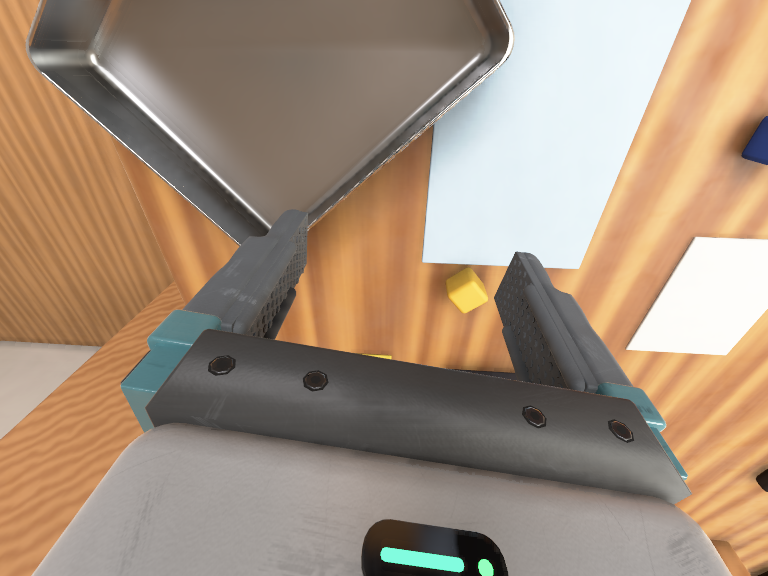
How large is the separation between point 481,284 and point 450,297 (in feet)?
0.107

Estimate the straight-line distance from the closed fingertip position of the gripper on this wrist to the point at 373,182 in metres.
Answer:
0.127

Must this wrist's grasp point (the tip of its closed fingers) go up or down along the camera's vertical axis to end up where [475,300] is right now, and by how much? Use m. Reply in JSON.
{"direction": "down", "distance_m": 0.026}

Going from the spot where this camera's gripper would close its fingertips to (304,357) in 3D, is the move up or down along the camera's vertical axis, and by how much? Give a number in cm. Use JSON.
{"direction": "down", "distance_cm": 2.9}

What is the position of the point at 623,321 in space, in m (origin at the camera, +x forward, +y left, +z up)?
(0.318, -0.238, -0.033)

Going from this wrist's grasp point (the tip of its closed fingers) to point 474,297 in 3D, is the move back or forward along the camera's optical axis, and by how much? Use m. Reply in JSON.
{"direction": "forward", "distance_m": 0.127}

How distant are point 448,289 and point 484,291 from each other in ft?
0.103

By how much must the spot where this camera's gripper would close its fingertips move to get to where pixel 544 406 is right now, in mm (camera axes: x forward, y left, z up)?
(-87, -22, -39)

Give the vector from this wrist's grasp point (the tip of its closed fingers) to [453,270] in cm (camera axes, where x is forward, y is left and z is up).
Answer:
(14.6, -5.4, 0.2)

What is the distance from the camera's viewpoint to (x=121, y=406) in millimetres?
803

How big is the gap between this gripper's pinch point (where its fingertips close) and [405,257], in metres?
0.142

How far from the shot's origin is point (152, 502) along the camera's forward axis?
0.041 metres

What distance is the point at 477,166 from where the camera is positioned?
241 mm

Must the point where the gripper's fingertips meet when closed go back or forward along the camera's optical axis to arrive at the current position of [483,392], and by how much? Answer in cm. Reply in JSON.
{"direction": "back", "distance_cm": 8.7}

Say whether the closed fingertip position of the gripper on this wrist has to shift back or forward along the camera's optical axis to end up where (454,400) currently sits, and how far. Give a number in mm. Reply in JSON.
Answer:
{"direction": "back", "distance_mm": 90}

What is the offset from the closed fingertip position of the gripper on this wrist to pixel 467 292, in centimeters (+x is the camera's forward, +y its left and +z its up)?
(12.5, -6.2, -1.8)

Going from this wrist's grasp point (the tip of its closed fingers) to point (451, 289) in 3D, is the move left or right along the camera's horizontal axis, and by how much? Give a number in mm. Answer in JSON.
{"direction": "right", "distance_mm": 49}

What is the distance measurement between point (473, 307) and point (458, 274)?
0.108ft

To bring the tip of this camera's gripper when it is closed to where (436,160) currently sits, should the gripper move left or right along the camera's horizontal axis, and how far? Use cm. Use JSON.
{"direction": "right", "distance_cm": 2.9}

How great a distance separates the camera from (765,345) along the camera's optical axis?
1.056 feet
